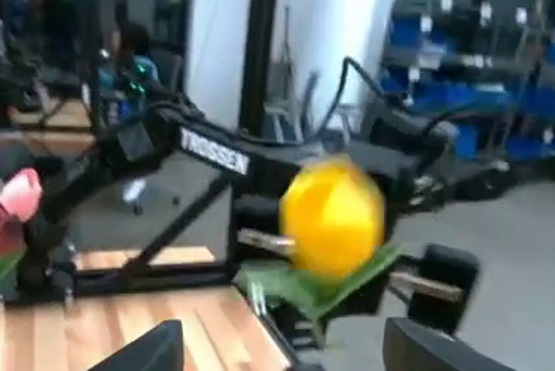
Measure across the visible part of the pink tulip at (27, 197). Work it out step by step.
Real size ≈ 3.1 cm
Edge pixels: (10, 180), (37, 207)
Size in pixels = √((37 − 10)² + (207 − 180)²) = 38 px
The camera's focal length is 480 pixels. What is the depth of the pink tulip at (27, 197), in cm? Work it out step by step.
Depth = focal length × real size ÷ size in pixels = 480 × 3.1 ÷ 38 = 39.2 cm
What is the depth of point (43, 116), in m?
2.058
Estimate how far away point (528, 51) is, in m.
5.265
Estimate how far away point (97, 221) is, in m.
3.210
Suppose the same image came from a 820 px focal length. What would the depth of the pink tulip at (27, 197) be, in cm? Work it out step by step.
Depth = focal length × real size ÷ size in pixels = 820 × 3.1 ÷ 38 = 66.9 cm
